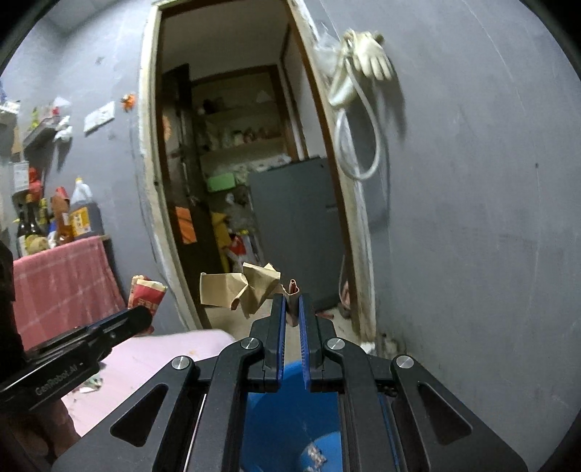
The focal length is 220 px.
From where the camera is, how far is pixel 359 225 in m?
0.806

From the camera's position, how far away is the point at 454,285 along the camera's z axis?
48.8cm

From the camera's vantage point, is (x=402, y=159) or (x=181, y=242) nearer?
(x=402, y=159)

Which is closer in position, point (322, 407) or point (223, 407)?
point (223, 407)

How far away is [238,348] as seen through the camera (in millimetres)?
75

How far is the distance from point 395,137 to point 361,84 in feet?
0.733

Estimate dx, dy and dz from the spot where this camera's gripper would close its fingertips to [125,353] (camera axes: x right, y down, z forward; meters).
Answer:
(-0.318, 0.179, 0.177)

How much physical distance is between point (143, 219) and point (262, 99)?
1.746 meters

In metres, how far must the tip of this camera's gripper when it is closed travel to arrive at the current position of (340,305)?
1.207

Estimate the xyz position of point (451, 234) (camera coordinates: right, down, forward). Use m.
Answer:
(0.434, -0.020, 0.477)

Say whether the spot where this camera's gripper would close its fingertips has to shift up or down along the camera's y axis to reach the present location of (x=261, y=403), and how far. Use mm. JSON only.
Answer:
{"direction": "down", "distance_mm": 242}

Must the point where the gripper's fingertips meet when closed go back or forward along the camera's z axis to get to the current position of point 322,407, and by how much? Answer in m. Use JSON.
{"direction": "forward", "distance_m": 0.246}

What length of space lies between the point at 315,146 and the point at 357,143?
88.1 cm

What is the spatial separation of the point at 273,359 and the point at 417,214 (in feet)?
2.274

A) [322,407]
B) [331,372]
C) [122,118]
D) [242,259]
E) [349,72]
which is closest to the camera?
[331,372]

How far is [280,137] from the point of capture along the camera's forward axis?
1.921m

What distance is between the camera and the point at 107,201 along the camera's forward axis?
0.638 metres

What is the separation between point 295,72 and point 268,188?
1.152 metres

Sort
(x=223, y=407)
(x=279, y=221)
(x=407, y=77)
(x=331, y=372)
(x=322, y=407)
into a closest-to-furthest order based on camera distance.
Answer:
(x=223, y=407), (x=331, y=372), (x=322, y=407), (x=407, y=77), (x=279, y=221)

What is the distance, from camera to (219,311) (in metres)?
1.579

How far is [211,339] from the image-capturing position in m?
0.342

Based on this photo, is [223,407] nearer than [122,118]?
Yes

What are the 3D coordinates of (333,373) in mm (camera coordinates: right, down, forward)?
(16, 47, 68)

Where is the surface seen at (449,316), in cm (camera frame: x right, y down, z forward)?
(48.5, 22.3, 51.8)

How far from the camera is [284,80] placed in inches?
67.02

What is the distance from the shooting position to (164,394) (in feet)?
0.173

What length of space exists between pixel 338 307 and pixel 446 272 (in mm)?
817
